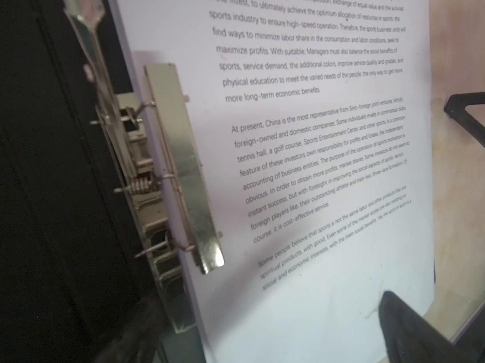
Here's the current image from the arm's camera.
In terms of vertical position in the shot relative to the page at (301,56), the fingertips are further down.
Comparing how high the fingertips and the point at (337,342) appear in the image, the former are higher.
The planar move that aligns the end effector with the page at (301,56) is 0.7 inches to the right and 3.5 inches up.
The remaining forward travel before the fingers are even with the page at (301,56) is 2.8 inches.
